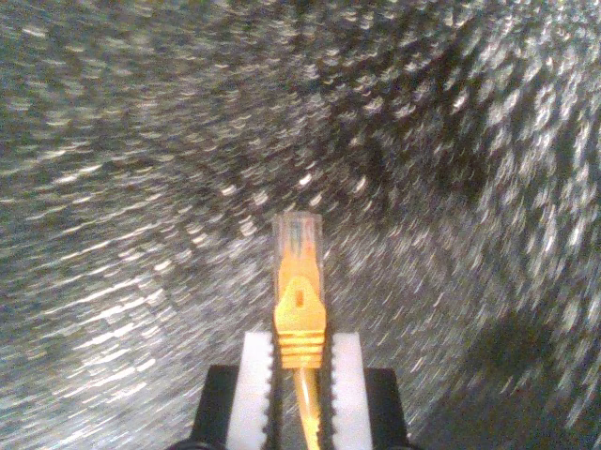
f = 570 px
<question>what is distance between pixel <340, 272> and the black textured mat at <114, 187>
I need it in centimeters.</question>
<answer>8.7</answer>
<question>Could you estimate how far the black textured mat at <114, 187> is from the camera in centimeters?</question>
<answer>19.9</answer>
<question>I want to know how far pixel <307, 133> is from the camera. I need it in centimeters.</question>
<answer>19.3</answer>
